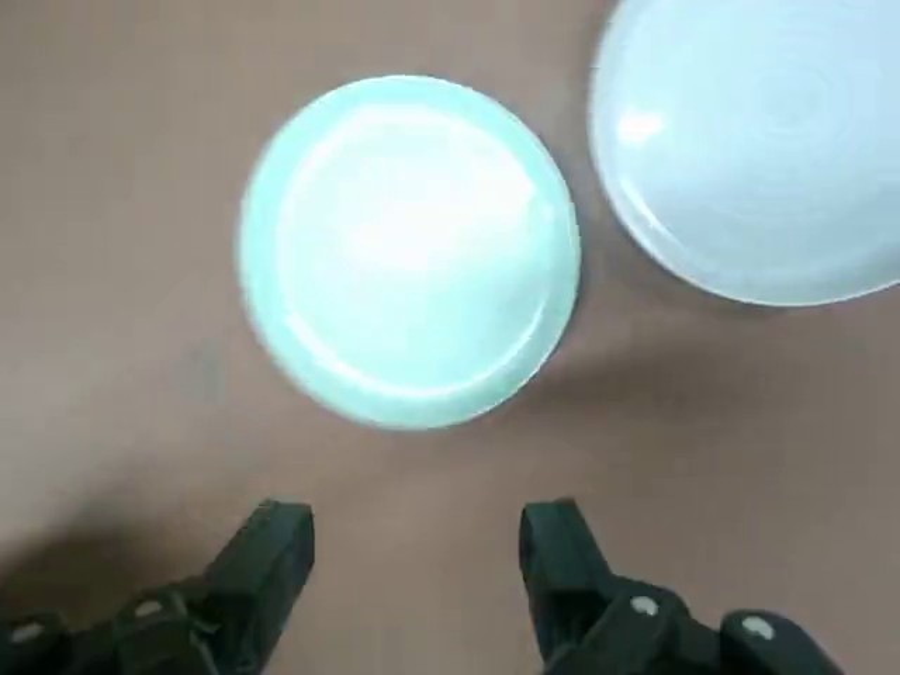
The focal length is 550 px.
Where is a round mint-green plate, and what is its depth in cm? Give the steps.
Position in the image: (408, 253)
Edges: (409, 76), (409, 428)
Size in pixels = 428 − 76 = 352 px
Physical size ≈ 18.8 cm
Distance = focal length × physical size ÷ size in pixels = 550 × 18.8 ÷ 352 = 29.4 cm
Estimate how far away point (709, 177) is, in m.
0.264
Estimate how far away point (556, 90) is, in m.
0.273
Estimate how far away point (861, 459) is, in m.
0.278
